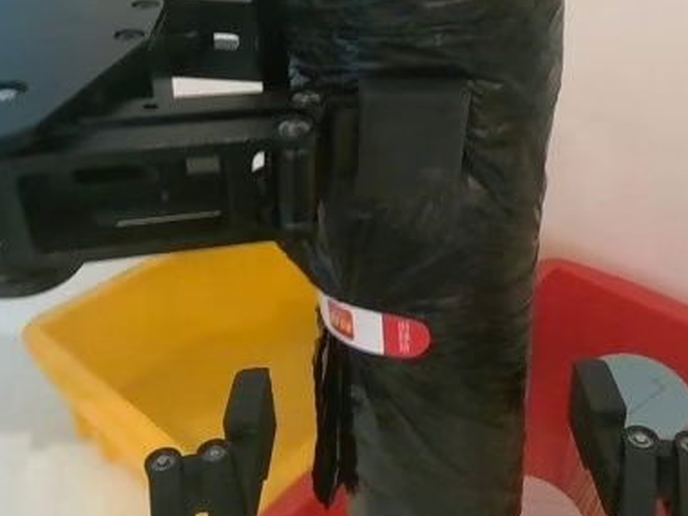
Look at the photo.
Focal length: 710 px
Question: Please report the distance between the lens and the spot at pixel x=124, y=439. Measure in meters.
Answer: That's 0.338 meters.

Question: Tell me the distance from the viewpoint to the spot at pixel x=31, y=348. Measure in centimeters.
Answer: The camera is 38.1 centimeters from the spot at pixel x=31, y=348.

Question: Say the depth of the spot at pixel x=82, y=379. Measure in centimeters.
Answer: I'd say 36.0 centimeters.

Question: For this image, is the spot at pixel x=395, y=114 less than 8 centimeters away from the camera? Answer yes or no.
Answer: no

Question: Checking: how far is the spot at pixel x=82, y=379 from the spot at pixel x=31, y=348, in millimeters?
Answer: About 41 millimeters apart.

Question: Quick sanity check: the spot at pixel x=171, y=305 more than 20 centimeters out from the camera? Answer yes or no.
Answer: yes

